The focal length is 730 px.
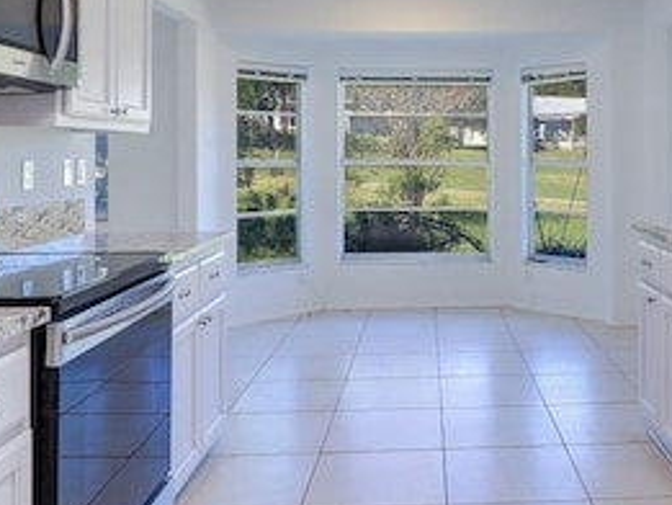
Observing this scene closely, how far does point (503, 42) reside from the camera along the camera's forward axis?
5.24 m

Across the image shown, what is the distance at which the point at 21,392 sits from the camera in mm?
1817

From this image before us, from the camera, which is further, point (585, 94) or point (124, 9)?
point (585, 94)

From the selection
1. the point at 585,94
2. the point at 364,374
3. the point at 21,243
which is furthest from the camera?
the point at 585,94

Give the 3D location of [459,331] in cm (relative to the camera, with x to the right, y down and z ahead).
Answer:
(87, 53, 506)

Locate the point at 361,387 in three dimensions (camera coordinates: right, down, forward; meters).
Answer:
(0.17, 0.69, 4.02)

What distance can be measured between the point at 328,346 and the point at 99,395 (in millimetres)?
2847

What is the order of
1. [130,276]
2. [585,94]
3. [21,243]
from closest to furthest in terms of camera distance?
1. [130,276]
2. [21,243]
3. [585,94]

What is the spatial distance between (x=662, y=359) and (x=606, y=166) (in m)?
2.43

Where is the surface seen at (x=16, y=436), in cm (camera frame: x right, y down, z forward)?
(-66, 38, 181)

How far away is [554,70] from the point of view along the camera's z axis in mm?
5163

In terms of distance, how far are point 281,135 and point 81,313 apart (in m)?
3.87

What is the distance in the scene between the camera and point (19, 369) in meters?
1.80

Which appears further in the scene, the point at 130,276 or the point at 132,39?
the point at 132,39

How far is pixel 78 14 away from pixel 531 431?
2510 millimetres

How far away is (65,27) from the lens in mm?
2429

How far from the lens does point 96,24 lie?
2949 mm

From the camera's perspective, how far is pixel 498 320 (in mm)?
5288

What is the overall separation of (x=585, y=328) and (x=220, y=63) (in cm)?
312

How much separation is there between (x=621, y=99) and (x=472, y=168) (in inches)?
54.9

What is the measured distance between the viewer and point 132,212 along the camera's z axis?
514 cm

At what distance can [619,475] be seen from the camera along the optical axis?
2.81 metres

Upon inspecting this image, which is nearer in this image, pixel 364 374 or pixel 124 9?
pixel 124 9
